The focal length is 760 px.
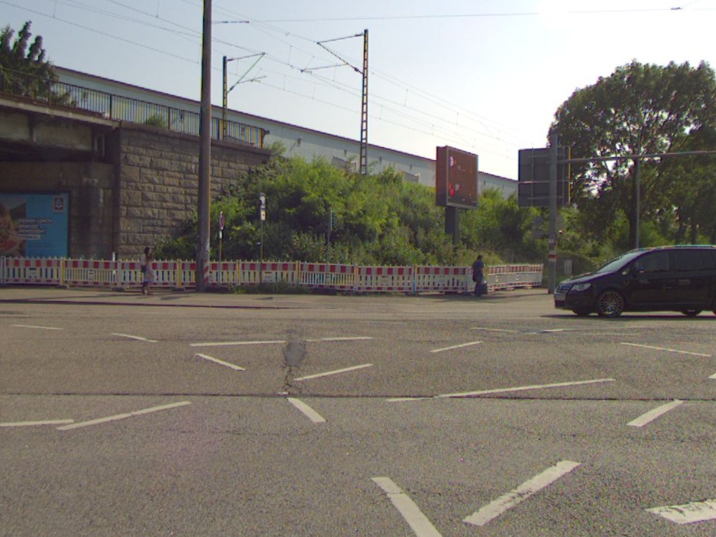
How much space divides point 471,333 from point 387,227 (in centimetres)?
2054

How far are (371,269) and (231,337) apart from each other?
55.5 ft

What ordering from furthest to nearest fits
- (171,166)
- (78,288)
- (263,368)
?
(171,166) > (78,288) > (263,368)

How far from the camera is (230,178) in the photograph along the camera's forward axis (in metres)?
34.6

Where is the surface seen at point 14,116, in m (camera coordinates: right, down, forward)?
(-12.29, -5.23, 25.90)

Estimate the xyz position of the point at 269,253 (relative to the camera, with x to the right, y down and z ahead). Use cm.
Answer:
(-356, -55, 3000)

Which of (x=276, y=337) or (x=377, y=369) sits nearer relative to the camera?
(x=377, y=369)

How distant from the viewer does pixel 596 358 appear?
1014cm

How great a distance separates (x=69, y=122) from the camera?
27.9 m

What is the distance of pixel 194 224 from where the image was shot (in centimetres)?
3210

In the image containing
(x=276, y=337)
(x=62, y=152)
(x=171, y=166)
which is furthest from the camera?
(x=171, y=166)

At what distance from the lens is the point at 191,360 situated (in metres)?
9.40

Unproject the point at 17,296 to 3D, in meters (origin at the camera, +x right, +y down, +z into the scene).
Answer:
(-10.36, 0.84, 22.20)

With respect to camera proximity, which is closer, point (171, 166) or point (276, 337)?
point (276, 337)

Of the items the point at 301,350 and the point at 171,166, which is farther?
the point at 171,166

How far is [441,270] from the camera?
95.0 ft

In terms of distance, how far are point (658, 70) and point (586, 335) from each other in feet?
126

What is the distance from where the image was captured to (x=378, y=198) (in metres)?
32.7

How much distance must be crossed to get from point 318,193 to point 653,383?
23979mm

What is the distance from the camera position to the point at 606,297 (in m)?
18.1

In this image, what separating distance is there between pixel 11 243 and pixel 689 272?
22.8 m

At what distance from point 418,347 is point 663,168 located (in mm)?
41602

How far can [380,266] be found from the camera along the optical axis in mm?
28476
